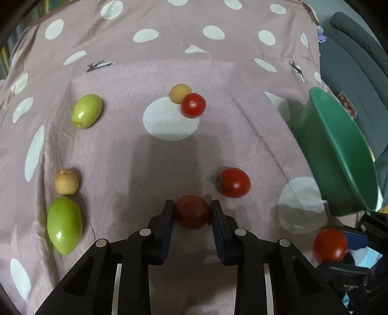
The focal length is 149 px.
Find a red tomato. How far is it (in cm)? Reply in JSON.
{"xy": [191, 214], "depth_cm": 10.5}
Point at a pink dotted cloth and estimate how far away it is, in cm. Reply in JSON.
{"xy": [150, 155], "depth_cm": 14.7}
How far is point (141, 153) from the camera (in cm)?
14.6
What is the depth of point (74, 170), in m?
0.124
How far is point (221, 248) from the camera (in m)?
0.074
